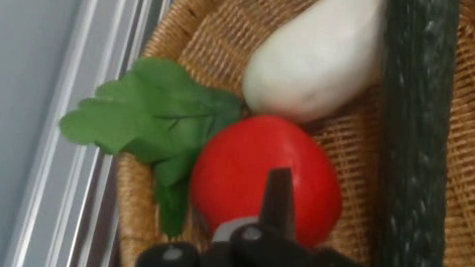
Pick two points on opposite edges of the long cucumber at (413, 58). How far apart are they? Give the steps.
True span ≈ 3.5 cm
Opposite edges: (384, 56), (455, 61)
Apparent span = √((455 - 384)² + (61 - 56)²) = 71 px
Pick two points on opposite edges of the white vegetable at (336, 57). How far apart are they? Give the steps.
True span ≈ 5.6 cm
Opposite edges: (302, 12), (361, 91)
Apparent span = √((361 - 302)² + (91 - 12)²) = 99 px
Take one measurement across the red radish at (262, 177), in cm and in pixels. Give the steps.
True span ≈ 7.8 cm
Opposite edges: (194, 168), (340, 188)
Apparent span = √((340 - 194)² + (188 - 168)²) = 147 px
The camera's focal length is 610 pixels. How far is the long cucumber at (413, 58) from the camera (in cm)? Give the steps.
Distance from the camera = focal length · true span / apparent span = 610 · 3.5 / 71 = 30.1 cm
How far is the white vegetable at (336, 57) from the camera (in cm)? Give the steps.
Distance from the camera = focal length · true span / apparent span = 610 · 5.6 / 99 = 34.5 cm
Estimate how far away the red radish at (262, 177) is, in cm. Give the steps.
Distance from the camera = focal length · true span / apparent span = 610 · 7.8 / 147 = 32.4 cm
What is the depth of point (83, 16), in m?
0.548
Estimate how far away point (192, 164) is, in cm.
33.6
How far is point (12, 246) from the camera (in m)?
0.442
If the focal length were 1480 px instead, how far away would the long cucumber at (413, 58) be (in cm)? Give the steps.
Distance from the camera = focal length · true span / apparent span = 1480 · 3.5 / 71 = 73.0 cm
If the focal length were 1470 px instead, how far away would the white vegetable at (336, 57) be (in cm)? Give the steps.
Distance from the camera = focal length · true span / apparent span = 1470 · 5.6 / 99 = 83.2 cm
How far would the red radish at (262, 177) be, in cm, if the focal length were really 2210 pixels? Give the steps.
Distance from the camera = focal length · true span / apparent span = 2210 · 7.8 / 147 = 117.3 cm
